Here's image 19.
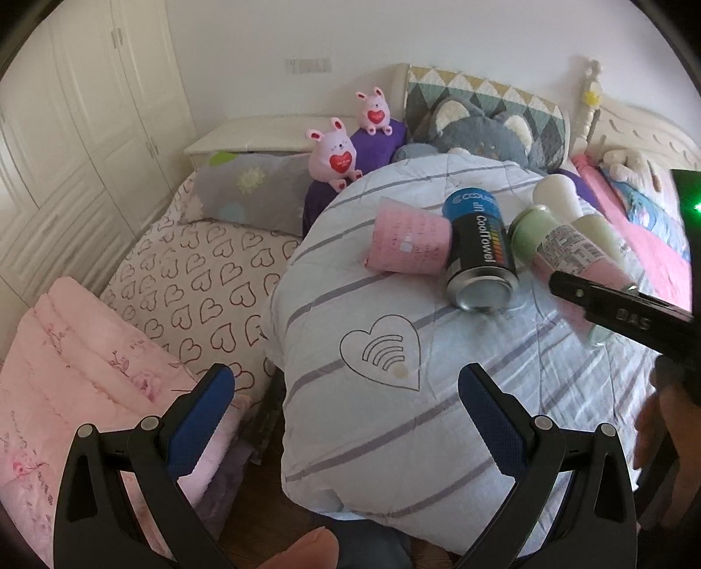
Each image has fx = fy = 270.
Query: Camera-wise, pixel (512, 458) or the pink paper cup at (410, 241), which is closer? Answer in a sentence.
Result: Pixel (512, 458) is in front.
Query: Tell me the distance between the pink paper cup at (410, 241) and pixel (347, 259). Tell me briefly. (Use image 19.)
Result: roughly 7cm
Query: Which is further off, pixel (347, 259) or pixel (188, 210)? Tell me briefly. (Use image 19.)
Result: Pixel (188, 210), I'd say.
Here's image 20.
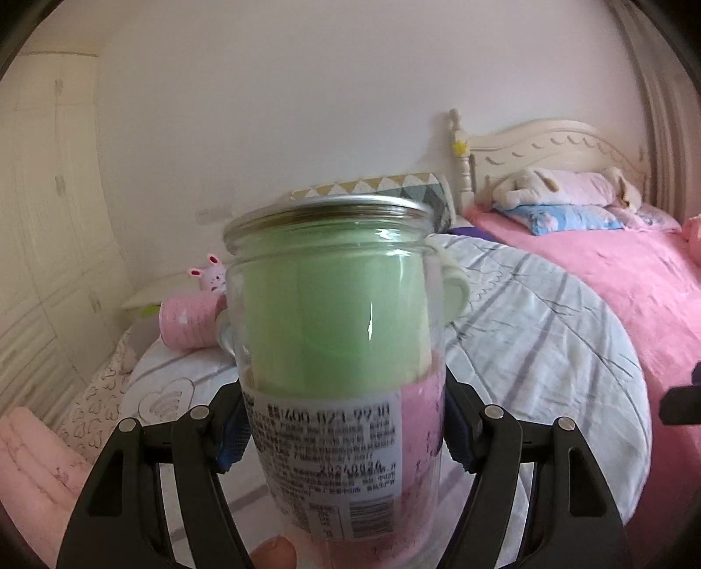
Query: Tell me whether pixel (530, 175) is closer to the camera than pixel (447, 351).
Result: No
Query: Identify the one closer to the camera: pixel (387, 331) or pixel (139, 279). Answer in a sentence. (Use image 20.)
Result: Pixel (387, 331) is nearer the lens.
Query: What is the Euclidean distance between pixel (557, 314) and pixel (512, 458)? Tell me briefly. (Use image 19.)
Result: About 23cm, straight-line.
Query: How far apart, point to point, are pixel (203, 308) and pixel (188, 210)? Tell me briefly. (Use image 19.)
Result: Just about 53cm.
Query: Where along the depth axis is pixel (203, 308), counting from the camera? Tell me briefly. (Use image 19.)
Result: Looks like 75cm.
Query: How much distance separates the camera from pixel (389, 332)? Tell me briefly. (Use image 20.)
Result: 7cm.
